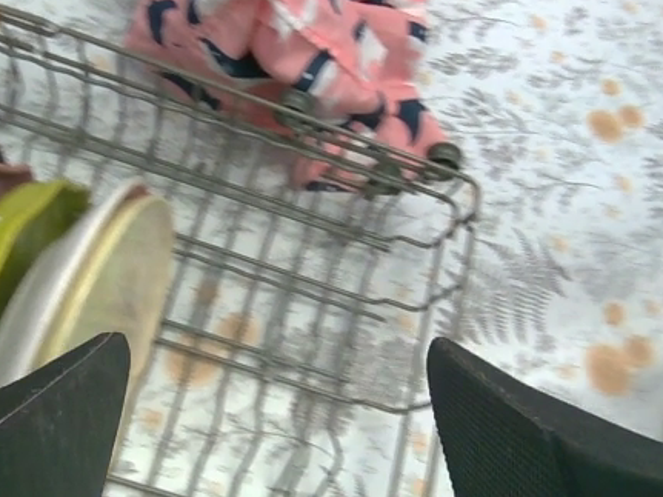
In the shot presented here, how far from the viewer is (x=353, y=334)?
0.491 meters

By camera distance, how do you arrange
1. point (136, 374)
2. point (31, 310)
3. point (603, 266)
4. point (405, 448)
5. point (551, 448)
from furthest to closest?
point (603, 266) > point (405, 448) > point (136, 374) > point (31, 310) > point (551, 448)

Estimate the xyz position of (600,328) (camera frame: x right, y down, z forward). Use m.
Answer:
(0.244, 0.073, 0.567)

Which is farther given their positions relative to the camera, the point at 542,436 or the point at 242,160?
the point at 242,160

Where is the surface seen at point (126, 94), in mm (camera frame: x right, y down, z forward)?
(-153, -116, 445)

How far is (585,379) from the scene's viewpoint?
54.2cm

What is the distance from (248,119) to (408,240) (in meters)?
0.167

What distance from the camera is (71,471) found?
0.347ft

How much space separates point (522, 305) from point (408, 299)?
0.109m

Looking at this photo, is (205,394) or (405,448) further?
(405,448)

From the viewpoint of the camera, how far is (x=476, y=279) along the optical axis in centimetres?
54.7

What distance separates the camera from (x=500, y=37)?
2.196 ft

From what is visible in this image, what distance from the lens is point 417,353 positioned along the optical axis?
504 mm

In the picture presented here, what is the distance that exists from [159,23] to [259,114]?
100 mm

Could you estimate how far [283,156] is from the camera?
52.8 cm

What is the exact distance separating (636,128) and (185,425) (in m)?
0.562

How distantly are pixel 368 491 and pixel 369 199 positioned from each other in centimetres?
24.3

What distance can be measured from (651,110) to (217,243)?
512 mm

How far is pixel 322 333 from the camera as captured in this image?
19.01 inches

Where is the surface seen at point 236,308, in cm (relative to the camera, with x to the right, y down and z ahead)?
(-7.5, 4.7, 46.9)

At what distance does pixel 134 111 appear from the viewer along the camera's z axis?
504 millimetres

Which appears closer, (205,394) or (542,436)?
(542,436)

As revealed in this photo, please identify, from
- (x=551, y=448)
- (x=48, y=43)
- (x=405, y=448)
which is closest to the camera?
(x=551, y=448)
